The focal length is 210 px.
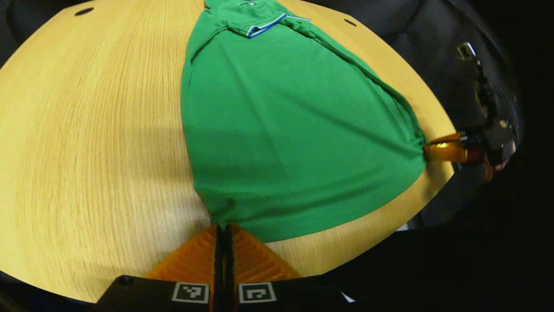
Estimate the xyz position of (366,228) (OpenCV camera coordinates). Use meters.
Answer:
(0.090, 0.077, 0.171)

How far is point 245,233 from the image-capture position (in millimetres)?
124

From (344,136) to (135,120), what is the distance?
199 mm

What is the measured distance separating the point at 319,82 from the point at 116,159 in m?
0.235

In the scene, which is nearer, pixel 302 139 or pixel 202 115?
pixel 202 115

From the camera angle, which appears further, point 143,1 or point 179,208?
point 143,1

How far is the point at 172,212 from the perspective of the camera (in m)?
0.117

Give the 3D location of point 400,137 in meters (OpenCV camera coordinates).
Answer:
(0.174, -0.025, 0.244)

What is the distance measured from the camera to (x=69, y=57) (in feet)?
0.414

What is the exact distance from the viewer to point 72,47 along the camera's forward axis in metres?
0.133

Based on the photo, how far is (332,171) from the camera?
0.178 m

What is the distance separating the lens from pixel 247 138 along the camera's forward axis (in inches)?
6.40

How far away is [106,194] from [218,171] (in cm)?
8.5

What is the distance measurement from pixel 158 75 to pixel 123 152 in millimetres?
100

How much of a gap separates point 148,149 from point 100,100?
0.082m

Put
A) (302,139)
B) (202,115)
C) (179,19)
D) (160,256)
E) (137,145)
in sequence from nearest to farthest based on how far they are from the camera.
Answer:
1. (160,256)
2. (137,145)
3. (202,115)
4. (302,139)
5. (179,19)

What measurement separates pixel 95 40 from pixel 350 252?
0.424m

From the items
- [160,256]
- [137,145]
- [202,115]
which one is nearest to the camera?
[160,256]

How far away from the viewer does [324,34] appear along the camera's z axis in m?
0.316

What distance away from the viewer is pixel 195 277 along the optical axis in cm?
7.6

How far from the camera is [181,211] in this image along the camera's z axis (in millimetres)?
121

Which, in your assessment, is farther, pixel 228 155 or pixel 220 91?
pixel 220 91

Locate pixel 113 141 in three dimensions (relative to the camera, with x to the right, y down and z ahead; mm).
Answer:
(-124, -12, 119)
